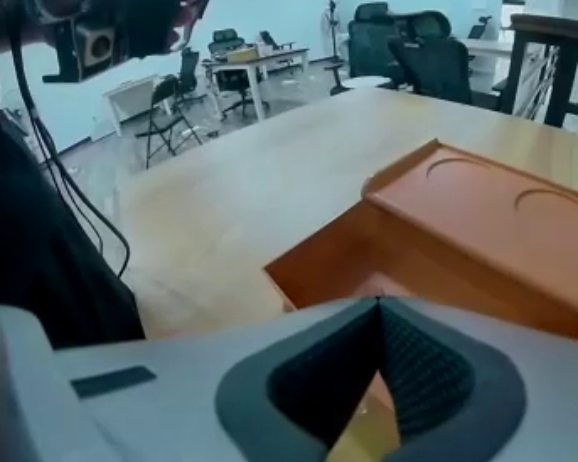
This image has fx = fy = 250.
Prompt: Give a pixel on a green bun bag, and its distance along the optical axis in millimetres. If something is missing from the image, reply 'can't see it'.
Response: can't see it

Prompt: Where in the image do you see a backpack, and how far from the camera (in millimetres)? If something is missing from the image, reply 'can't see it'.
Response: can't see it

